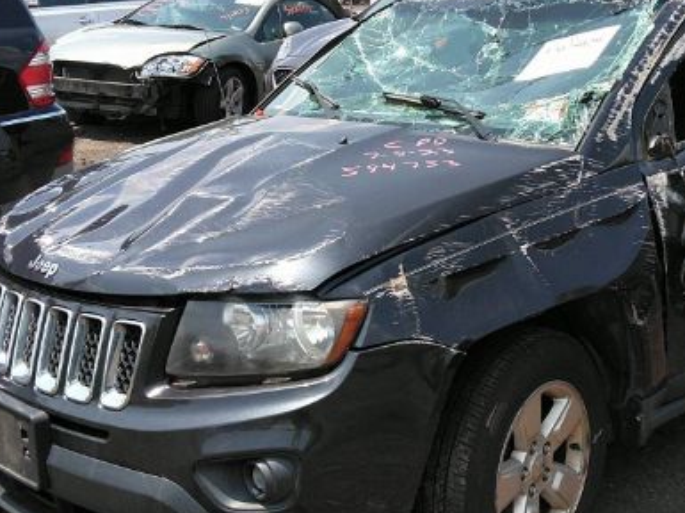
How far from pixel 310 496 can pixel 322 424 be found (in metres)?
0.18

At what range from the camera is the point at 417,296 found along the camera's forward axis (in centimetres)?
278

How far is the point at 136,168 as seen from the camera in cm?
367

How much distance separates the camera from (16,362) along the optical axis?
3.12m

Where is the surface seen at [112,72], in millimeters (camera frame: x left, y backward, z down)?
(2081, -10453, -1687)

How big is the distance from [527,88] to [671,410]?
3.76 ft

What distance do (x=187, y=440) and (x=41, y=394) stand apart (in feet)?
1.71

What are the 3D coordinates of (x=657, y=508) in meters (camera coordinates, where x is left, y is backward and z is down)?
(-1.07, -3.67, 0.86)

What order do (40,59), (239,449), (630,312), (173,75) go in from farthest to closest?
(173,75) > (40,59) > (630,312) > (239,449)

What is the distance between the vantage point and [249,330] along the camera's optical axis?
9.00 ft

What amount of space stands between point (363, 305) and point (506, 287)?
0.43 m

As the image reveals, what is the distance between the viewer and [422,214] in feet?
9.54

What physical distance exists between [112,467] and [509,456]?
3.38ft

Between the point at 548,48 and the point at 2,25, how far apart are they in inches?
146

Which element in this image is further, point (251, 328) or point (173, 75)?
point (173, 75)

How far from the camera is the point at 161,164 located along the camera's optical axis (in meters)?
3.63

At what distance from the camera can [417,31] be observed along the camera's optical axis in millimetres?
4148

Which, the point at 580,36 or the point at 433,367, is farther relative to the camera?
the point at 580,36

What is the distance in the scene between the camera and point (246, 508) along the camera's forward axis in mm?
2687

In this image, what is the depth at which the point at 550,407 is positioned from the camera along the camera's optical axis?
3074 mm

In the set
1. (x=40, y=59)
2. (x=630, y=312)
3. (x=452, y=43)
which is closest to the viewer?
(x=630, y=312)

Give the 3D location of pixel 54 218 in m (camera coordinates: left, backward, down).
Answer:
(0.85, -3.40, -0.11)

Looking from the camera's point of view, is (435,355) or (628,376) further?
(628,376)
